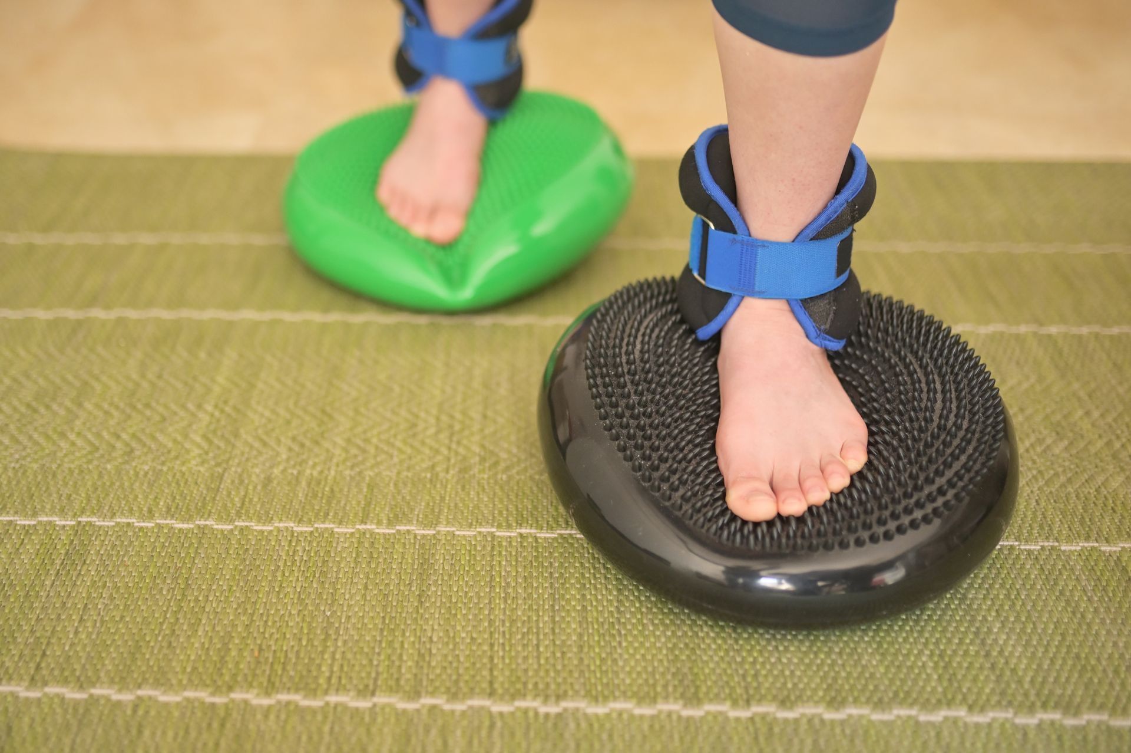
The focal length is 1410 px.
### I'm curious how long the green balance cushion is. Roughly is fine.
326 millimeters

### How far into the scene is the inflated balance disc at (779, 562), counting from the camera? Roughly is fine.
938 millimeters

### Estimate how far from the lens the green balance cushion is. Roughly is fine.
1302 millimeters

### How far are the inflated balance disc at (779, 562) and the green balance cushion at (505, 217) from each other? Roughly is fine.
495 millimeters

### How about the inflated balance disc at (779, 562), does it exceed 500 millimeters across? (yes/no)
No

